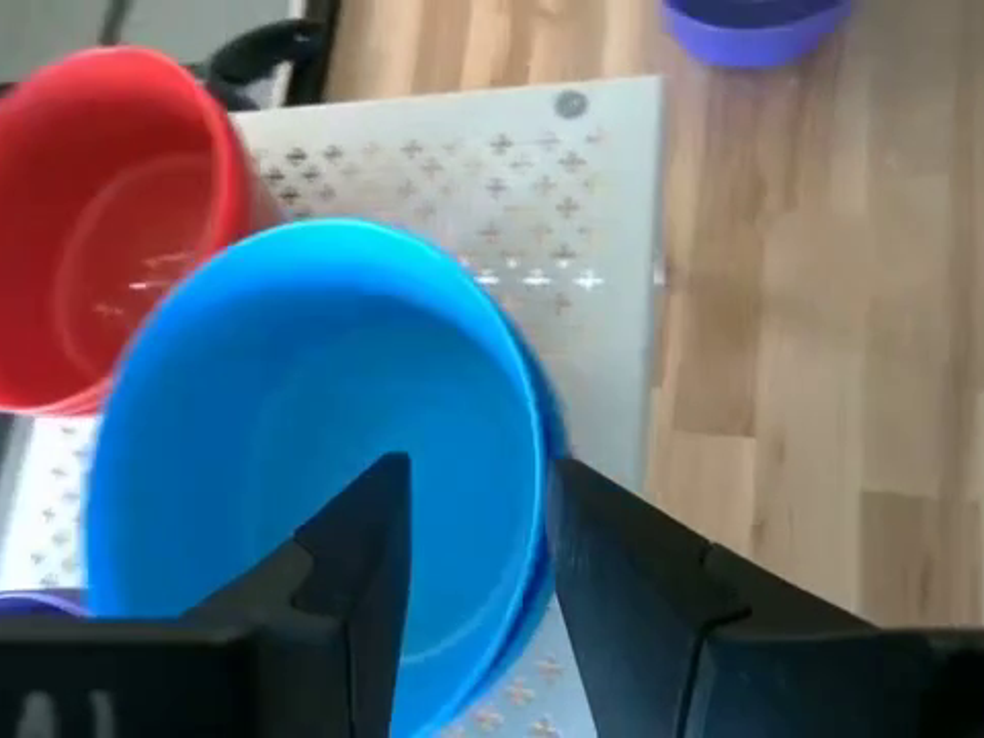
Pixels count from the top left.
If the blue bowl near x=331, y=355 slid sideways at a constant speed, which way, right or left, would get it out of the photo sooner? Left
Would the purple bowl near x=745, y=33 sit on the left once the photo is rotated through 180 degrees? Yes
